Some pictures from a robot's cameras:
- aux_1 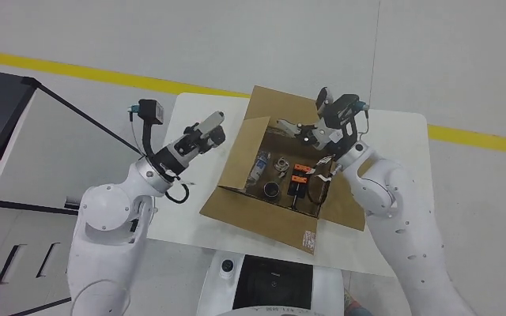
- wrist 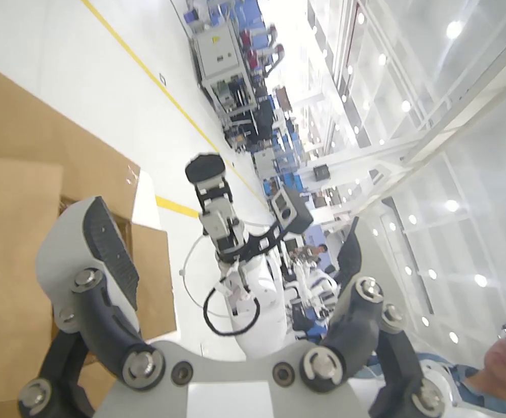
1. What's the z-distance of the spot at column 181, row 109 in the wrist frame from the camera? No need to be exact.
~3.1 m
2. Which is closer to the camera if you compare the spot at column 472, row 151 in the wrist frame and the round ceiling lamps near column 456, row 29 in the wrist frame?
The round ceiling lamps near column 456, row 29 in the wrist frame
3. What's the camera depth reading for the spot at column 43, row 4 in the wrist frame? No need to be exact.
~1.2 m
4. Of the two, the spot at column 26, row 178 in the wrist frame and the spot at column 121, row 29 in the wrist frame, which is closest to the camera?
The spot at column 26, row 178 in the wrist frame
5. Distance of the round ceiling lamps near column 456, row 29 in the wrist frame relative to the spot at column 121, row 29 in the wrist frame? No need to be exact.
~5.7 m
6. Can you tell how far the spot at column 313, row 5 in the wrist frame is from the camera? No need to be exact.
~7.0 m
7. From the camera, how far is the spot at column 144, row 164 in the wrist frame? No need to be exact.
~2.0 m
